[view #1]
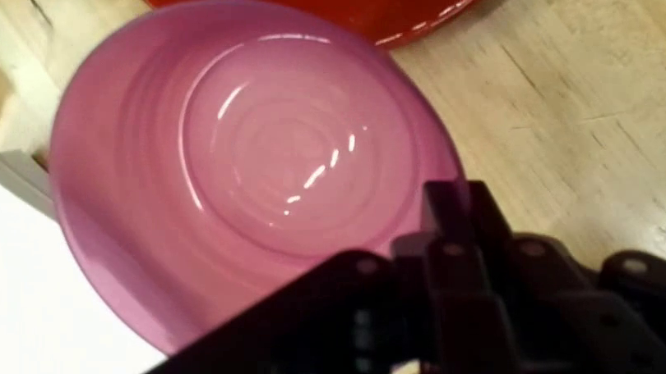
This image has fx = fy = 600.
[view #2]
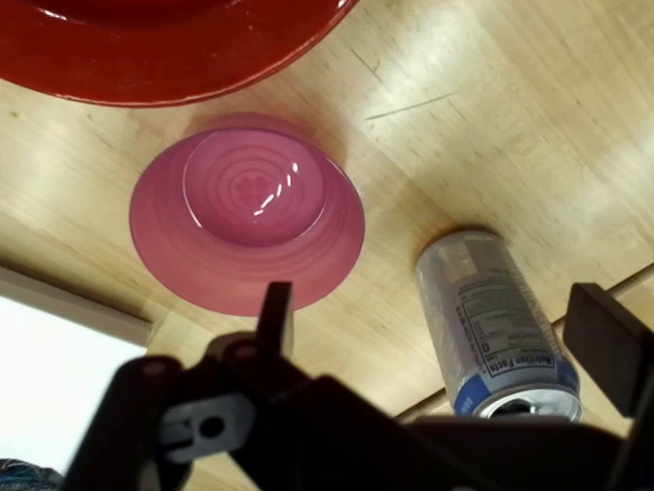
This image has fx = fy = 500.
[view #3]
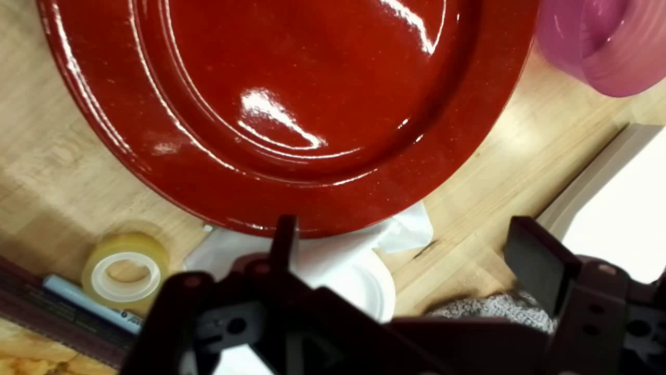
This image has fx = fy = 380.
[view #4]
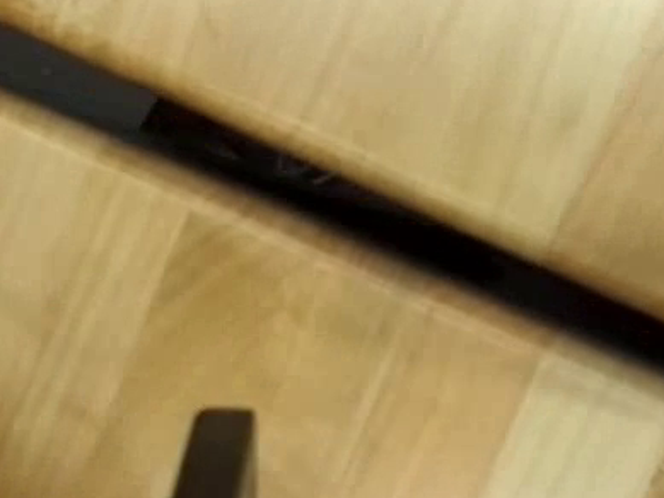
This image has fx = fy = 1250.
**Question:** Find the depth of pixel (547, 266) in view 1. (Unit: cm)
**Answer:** about 12.1 centimeters

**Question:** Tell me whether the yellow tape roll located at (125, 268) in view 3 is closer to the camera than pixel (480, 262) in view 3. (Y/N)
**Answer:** Y

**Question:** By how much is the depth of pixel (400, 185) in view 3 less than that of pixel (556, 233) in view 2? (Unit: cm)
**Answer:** 7.4 centimeters

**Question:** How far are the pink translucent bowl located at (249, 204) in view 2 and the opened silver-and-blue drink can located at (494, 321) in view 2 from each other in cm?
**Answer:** about 15.4 centimeters

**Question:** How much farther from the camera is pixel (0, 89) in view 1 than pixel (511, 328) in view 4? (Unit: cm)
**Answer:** 13.9 centimeters

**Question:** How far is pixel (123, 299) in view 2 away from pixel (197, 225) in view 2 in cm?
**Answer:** about 8.7 centimeters

